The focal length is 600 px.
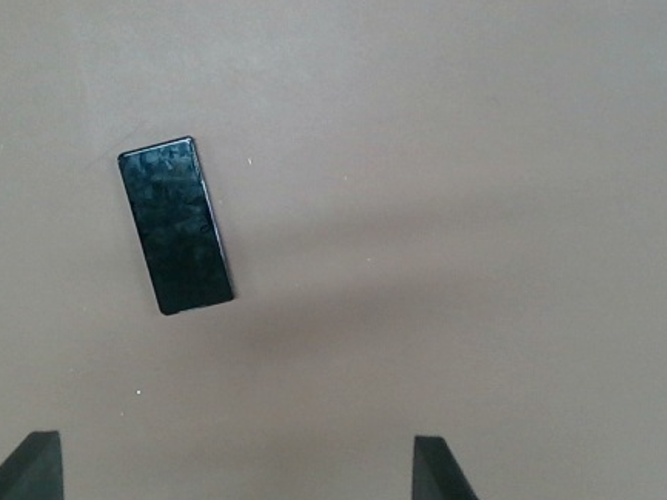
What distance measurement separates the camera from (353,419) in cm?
59.3

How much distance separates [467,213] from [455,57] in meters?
0.142

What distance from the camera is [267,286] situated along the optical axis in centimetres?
56.4

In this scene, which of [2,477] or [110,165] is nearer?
[2,477]

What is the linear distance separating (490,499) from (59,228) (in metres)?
0.501

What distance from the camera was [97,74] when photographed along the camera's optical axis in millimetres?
515

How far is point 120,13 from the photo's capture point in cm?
50.8

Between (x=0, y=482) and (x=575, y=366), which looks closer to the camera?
(x=0, y=482)

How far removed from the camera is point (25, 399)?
56.0cm

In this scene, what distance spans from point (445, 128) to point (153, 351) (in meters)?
0.346

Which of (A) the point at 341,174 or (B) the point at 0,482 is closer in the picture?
(B) the point at 0,482

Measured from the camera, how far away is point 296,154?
1.787 ft

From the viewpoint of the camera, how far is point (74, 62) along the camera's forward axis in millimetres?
511

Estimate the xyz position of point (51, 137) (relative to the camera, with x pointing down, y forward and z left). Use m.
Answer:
(-0.103, 0.521, 0.257)

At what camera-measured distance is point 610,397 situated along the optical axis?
0.613m

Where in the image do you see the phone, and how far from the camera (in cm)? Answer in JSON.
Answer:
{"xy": [176, 223], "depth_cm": 54.1}

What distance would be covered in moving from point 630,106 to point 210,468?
0.528 m

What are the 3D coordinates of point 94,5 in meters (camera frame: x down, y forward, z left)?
(-0.217, 0.504, 0.211)
